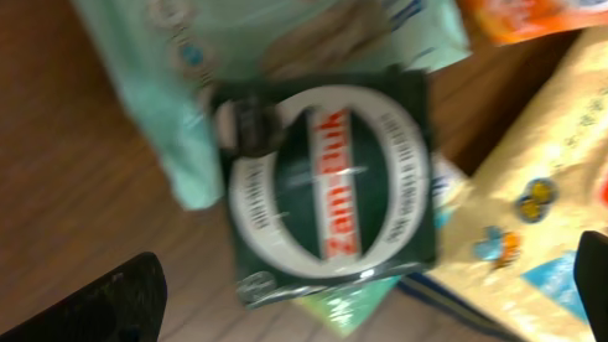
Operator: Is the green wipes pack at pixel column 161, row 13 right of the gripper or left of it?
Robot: left
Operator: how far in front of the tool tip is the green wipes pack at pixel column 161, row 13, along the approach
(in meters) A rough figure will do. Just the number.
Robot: 0.04
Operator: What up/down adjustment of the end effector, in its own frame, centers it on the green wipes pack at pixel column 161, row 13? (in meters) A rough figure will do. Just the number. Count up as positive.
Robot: 0.05
